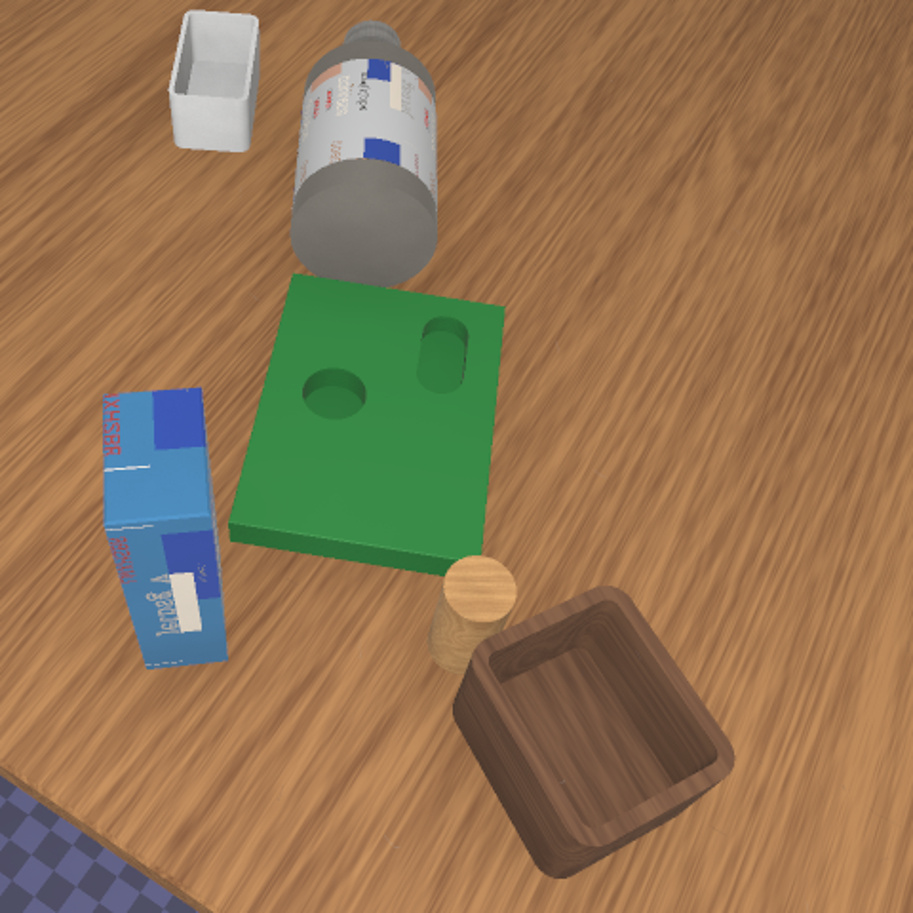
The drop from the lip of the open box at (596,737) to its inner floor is 4.2 cm.
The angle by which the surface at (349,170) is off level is 16 deg.
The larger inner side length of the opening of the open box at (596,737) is 6.2 cm.
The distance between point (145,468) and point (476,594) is 12.3 cm.
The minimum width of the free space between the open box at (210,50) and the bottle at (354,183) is 2.7 cm.
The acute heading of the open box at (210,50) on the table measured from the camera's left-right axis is 89 deg.
